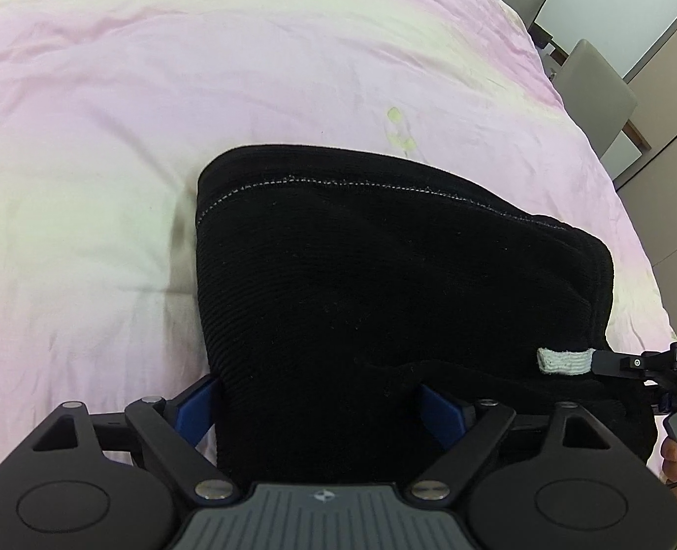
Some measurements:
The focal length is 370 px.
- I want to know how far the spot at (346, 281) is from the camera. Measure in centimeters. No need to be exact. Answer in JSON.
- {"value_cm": 15}
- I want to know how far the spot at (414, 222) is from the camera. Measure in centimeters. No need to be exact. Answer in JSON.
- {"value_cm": 17}
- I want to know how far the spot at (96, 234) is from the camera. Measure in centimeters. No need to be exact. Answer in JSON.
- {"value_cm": 16}
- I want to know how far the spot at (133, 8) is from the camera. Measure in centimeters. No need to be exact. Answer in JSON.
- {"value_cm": 27}
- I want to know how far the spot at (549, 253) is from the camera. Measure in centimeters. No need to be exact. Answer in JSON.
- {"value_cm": 20}
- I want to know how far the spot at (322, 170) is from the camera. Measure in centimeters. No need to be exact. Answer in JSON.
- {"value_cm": 17}
